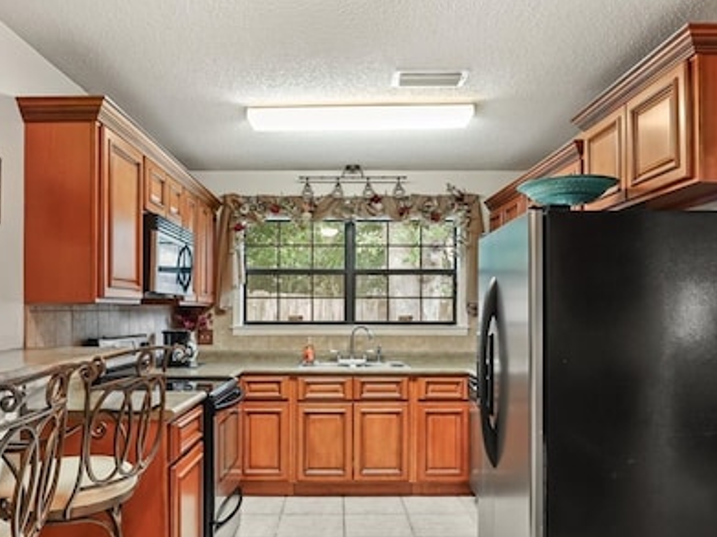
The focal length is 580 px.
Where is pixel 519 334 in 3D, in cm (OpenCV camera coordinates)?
(62, 26, 228)

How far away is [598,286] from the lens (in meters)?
2.19

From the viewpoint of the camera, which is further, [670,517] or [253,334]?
[253,334]

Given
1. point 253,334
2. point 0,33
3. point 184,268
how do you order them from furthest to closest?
point 253,334 → point 184,268 → point 0,33

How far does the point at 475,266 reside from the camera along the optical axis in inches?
192

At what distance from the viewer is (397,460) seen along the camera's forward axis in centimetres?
422

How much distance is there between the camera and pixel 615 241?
221 centimetres

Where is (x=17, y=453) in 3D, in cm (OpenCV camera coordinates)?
(-125, 68, 202)

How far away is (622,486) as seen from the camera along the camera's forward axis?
7.03 ft

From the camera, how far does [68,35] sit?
2506mm

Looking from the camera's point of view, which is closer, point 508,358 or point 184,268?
point 508,358

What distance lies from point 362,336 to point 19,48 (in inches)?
129

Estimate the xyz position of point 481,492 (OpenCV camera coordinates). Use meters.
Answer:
(0.60, 1.10, 2.84)

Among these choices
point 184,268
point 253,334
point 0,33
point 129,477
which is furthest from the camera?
point 253,334

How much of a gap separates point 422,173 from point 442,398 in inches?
75.4

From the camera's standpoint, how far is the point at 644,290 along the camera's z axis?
7.22ft

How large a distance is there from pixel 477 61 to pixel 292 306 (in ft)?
9.18

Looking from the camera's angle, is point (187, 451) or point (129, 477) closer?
point (129, 477)

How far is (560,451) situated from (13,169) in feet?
8.17

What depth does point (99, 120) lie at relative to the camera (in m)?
2.52

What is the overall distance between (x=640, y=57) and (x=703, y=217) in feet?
3.31

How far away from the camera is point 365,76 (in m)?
3.02

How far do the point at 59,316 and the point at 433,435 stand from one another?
2.69m
